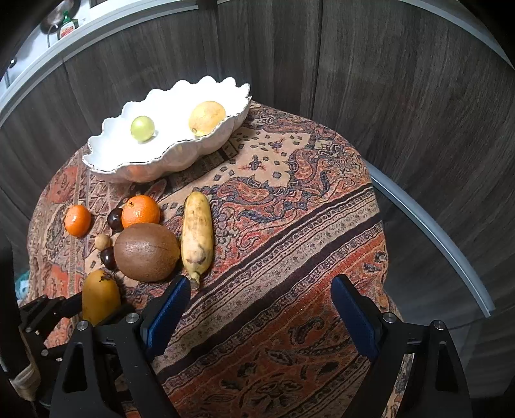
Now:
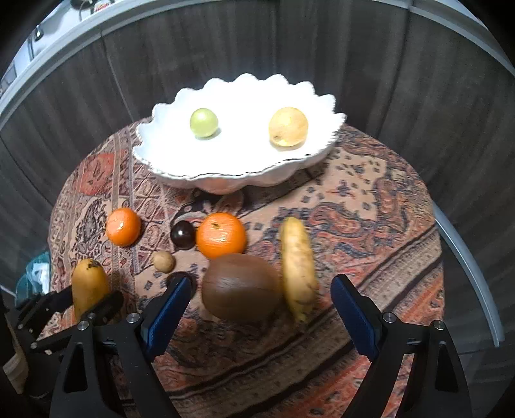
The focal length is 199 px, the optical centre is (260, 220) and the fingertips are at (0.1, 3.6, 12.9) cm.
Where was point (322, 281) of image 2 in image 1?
[224, 246]
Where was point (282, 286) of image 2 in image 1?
[180, 249]
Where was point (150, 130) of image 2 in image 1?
[99, 140]
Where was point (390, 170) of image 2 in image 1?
[314, 142]
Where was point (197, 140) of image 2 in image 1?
[138, 144]
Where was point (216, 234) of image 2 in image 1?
[131, 211]
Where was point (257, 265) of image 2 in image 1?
[154, 229]
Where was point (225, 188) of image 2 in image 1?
[145, 175]
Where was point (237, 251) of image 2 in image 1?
[148, 224]
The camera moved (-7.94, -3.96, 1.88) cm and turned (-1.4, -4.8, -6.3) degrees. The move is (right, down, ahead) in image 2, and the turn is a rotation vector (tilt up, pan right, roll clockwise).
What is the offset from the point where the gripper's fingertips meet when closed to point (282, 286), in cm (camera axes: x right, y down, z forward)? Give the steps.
In image 1: (180, 249)
Lens distortion: too large to triangulate
Depth by eye ≈ 15.8 cm
Right of the camera ≈ 1.8 cm
Down from the camera ≈ 5.4 cm
From the fingertips = (right, down, depth) - fingertips = (1.8, 5.4, 15.8) - (0.1, 3.6, 12.9) = (1.7, 1.8, 2.9) cm
If I closed now, would that point be between the fingertips? no
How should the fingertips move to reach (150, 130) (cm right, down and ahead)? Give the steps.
In image 1: (99, 140)
Lens distortion: too large to triangulate
Depth by eye ≈ 23.8 cm
Right of the camera ≈ -16.2 cm
Down from the camera ≈ -13.4 cm
From the fingertips = (right, down, depth) - fingertips = (-16.2, -13.4, 23.8) - (0.1, 3.6, 12.9) = (-16.3, -17.0, 10.9) cm
If I closed now, would that point be between the fingertips? no
